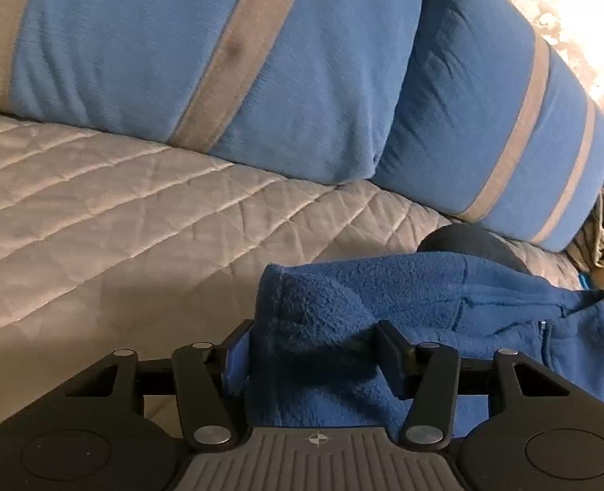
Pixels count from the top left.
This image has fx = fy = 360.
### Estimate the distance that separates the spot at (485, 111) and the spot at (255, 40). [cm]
Roughly 28.4 cm.

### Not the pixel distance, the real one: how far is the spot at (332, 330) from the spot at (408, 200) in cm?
Approximately 33.1 cm.

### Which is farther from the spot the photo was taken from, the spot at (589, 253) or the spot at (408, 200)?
The spot at (589, 253), I'd say.

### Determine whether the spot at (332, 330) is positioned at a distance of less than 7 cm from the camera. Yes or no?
no

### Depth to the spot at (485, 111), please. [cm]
36.8 cm from the camera.

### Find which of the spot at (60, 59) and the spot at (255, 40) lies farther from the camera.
The spot at (255, 40) is the farther one.

